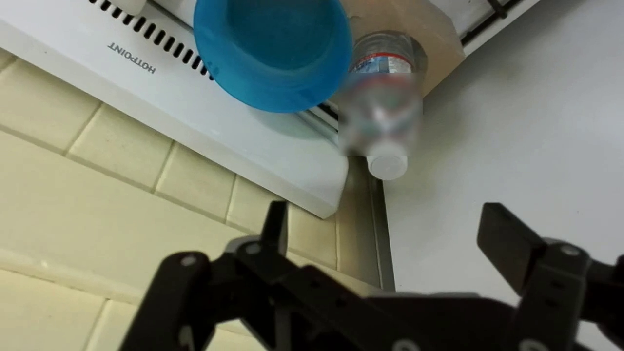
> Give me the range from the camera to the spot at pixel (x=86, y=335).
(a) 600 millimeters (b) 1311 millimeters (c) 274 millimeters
(c) 274 millimeters
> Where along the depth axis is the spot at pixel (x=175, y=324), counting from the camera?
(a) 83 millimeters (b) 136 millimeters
(a) 83 millimeters
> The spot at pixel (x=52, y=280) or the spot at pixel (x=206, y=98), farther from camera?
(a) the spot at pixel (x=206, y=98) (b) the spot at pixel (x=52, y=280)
(a) the spot at pixel (x=206, y=98)
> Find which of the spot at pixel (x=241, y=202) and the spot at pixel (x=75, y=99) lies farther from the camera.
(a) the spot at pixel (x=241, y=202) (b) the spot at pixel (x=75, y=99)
(a) the spot at pixel (x=241, y=202)
